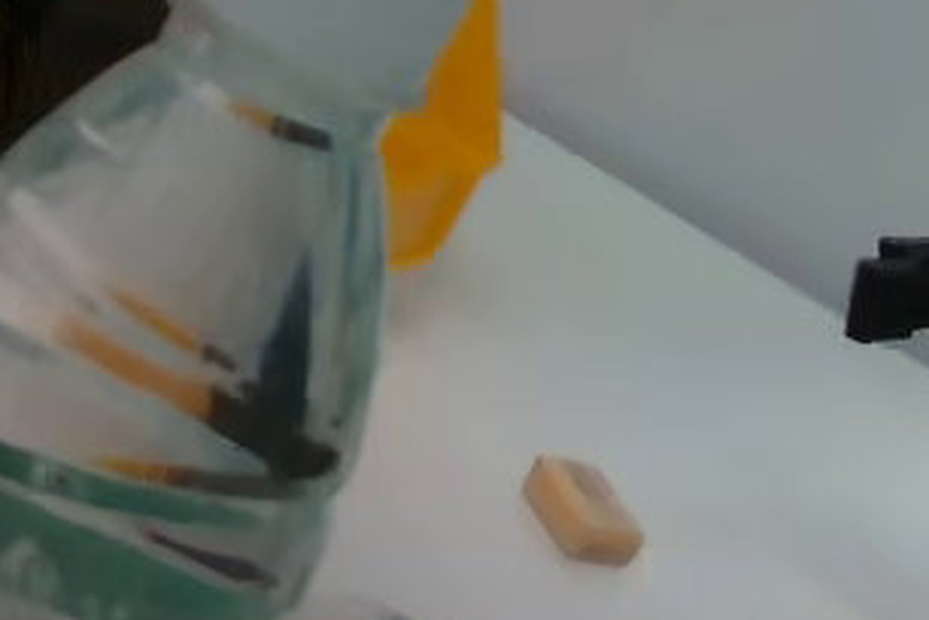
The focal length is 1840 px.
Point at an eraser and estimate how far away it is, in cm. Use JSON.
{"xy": [584, 512], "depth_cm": 49.4}
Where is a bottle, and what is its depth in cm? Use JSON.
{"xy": [86, 475], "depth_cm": 19.2}
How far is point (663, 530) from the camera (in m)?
0.535
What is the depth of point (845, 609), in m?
0.547
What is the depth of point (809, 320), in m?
0.805
